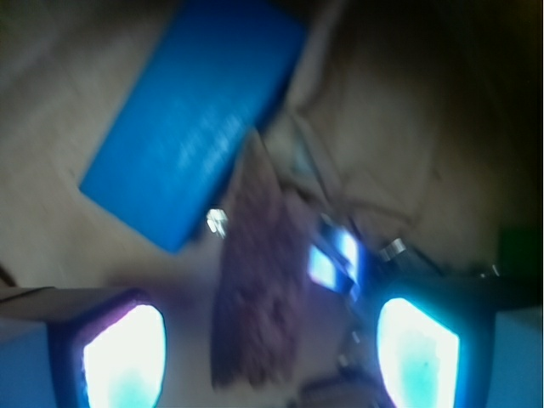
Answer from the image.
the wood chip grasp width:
25 millimetres.
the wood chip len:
63 millimetres.
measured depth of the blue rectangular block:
73 millimetres.
